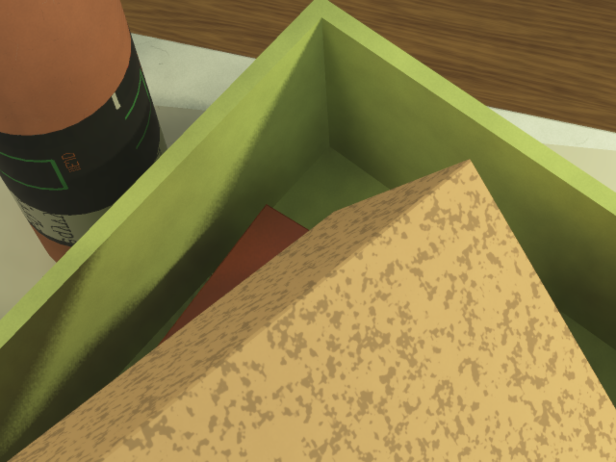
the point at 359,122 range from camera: 579 millimeters
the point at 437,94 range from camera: 503 millimeters
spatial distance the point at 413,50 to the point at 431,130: 1261 millimeters
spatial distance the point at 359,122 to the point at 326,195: 53 millimeters
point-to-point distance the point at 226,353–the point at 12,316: 174 millimeters
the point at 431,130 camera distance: 532 millimeters
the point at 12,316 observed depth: 471 millimeters
